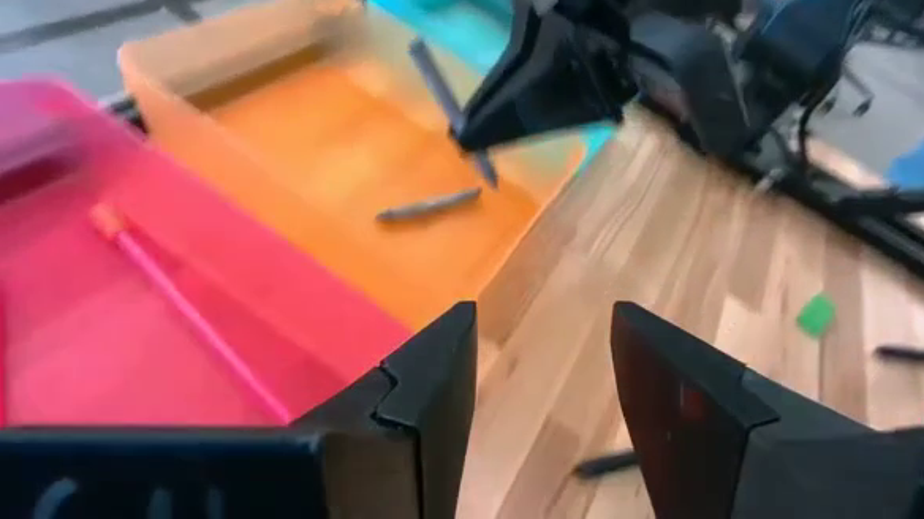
The gap from the gripper tips to the pink pencil at <108, 220> is around 29.7 cm.
